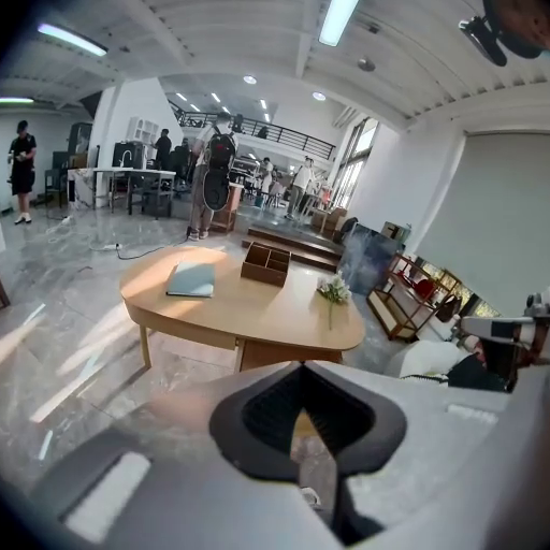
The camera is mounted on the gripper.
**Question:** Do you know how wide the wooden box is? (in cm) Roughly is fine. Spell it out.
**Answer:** Twenty centimetres.

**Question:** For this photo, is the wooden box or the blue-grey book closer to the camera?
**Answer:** The blue-grey book.

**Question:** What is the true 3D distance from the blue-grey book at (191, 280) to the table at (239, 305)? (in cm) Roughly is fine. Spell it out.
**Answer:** Twenty centimetres.

